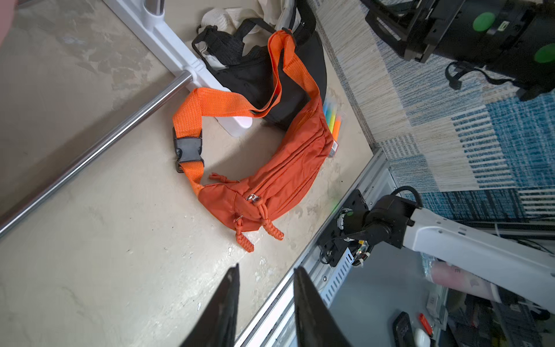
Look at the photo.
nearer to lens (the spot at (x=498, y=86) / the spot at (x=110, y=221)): the spot at (x=110, y=221)
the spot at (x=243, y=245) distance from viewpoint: 31.7 centimeters
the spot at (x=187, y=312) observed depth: 27.2 centimeters
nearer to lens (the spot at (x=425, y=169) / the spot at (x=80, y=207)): the spot at (x=80, y=207)
